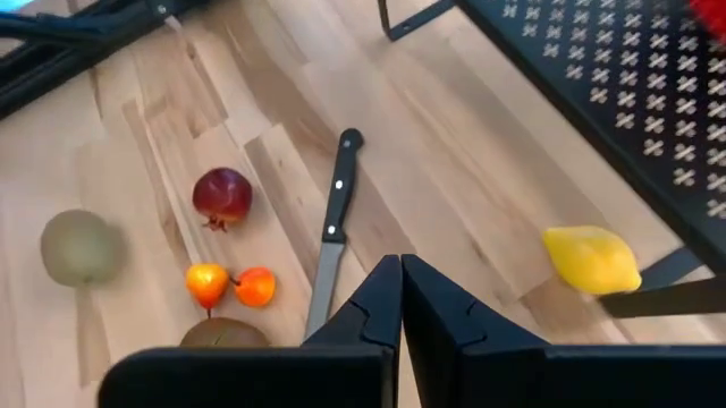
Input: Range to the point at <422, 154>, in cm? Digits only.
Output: 32.2
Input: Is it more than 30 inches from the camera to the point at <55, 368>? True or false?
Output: false
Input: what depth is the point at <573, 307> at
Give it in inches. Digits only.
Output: 10.2
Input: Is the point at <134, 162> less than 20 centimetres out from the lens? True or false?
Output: false
